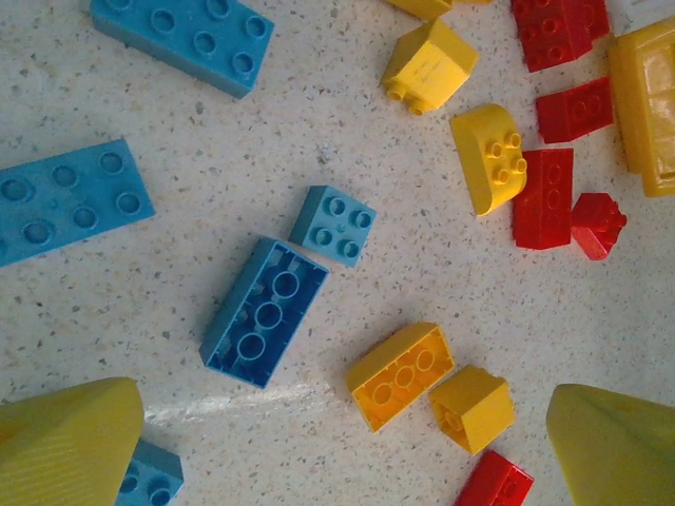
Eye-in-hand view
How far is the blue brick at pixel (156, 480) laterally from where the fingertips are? The horizontal offset in the image from the tool tip to the blue brick at pixel (156, 480) is 8.1 cm to the left.
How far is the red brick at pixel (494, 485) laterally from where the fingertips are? The horizontal offset in the image from the tool tip to the red brick at pixel (494, 485) is 10.4 cm to the right.
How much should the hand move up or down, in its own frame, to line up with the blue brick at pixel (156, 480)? The TCP, moving up or down in the gripper's own frame to center on the blue brick at pixel (156, 480), needs to go 9.7 cm down.
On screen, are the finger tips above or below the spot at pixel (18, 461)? The finger tips appear above the spot at pixel (18, 461) in the 2D image.
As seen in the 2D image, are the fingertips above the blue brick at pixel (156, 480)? Yes.
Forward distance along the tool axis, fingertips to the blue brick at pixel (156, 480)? Only counting the approach direction, the blue brick at pixel (156, 480) is forward of the fingertip plane by 4.4 cm.
